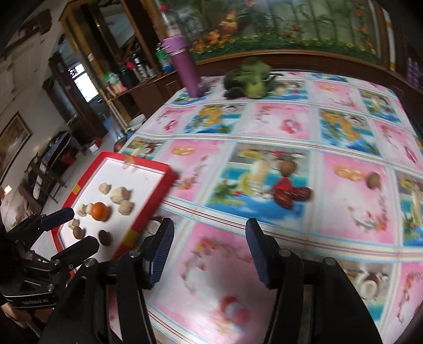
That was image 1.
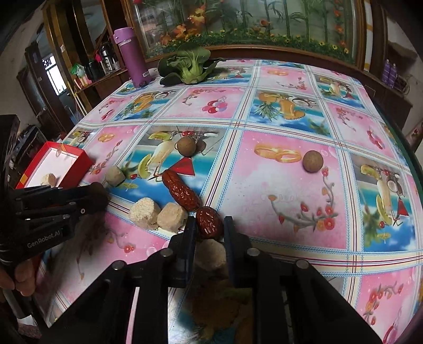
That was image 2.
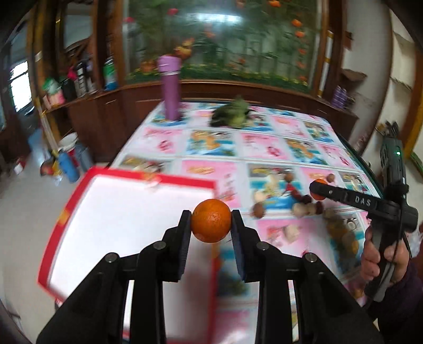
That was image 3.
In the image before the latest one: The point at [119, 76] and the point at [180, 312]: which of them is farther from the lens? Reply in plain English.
Of the point at [119, 76] and the point at [180, 312], the one with the larger depth is the point at [119, 76].

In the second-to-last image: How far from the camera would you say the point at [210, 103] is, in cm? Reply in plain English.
From the lens, the point at [210, 103] is about 24.6 centimeters away.

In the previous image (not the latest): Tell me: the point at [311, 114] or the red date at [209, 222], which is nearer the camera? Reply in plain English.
Comparing the point at [311, 114] with the red date at [209, 222], the nearer to the camera is the red date at [209, 222].

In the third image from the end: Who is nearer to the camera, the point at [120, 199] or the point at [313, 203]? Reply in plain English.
Comparing how far the point at [120, 199] and the point at [313, 203] are from the camera, the nearer is the point at [313, 203].

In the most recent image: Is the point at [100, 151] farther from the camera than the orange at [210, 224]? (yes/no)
Yes

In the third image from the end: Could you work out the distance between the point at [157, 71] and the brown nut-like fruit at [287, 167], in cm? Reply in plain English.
A straight line from the point at [157, 71] to the brown nut-like fruit at [287, 167] would be 155.7 centimeters long.

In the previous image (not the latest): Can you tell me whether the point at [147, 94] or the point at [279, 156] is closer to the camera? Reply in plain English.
Between the point at [279, 156] and the point at [147, 94], the nearer to the camera turns out to be the point at [279, 156].

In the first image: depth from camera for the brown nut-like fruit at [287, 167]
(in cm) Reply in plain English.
The brown nut-like fruit at [287, 167] lies at roughly 18.1 centimeters from the camera.

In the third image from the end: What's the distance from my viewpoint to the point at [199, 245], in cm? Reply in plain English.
From the look of it, the point at [199, 245] is 17.4 centimeters from the camera.

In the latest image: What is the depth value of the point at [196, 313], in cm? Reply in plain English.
The distance between the lens and the point at [196, 313] is 14.0 centimeters.

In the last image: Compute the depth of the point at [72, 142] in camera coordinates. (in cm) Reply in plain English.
Looking through the camera, the point at [72, 142] is about 114.9 centimeters away.

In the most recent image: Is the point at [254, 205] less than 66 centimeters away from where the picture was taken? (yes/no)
Yes

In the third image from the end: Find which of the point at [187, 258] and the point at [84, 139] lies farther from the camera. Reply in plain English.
Seen from the camera, of the point at [187, 258] and the point at [84, 139] the further one is the point at [84, 139].

